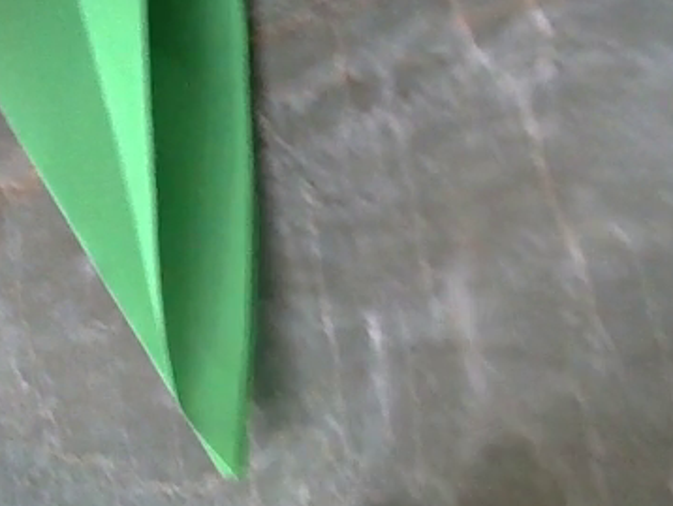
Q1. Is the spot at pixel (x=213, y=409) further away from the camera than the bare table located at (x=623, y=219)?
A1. Yes

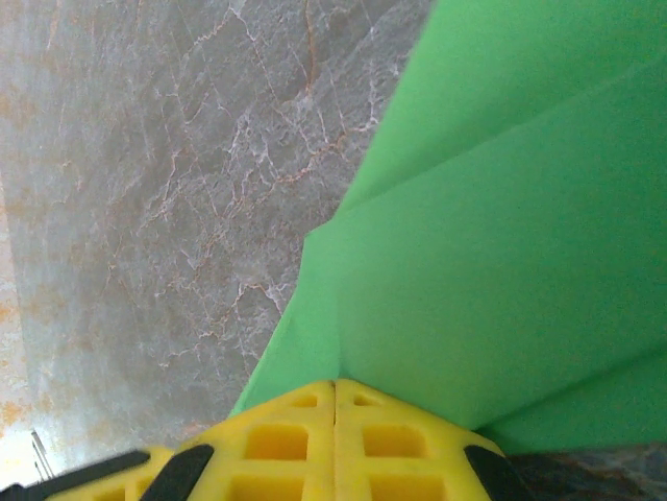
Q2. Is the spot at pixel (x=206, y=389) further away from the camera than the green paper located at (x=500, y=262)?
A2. Yes

